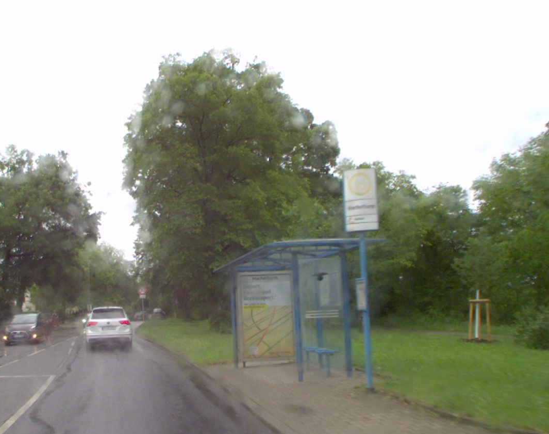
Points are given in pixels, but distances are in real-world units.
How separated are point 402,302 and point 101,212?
29124 mm

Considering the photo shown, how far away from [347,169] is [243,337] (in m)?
4.85

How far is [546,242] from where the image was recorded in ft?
95.5

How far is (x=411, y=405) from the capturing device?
677 cm

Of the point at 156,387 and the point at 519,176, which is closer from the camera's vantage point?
the point at 519,176

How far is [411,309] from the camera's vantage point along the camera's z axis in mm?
51539

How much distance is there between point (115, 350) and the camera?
16.8 metres

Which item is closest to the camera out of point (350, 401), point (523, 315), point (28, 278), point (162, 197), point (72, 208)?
point (350, 401)

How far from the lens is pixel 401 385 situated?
7.62 meters

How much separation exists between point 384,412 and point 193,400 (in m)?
2.89

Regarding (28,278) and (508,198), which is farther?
(28,278)

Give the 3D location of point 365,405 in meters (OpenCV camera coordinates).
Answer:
(1.14, 2.45, 6.88)

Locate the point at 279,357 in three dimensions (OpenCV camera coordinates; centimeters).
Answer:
(9, 316, 1163)

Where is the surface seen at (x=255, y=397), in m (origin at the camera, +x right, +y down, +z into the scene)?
(-0.28, 2.69, 7.54)

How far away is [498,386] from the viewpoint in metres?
7.46

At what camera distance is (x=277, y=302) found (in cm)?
1176

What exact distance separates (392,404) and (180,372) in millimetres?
5498

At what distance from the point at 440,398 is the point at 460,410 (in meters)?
0.43

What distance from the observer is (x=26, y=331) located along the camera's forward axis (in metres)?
21.9

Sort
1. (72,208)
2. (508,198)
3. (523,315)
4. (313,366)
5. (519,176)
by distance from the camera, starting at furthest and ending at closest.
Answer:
(72,208)
(508,198)
(523,315)
(313,366)
(519,176)

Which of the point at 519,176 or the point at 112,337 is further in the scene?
the point at 112,337

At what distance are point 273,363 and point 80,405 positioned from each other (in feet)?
17.4

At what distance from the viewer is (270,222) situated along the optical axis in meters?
27.1
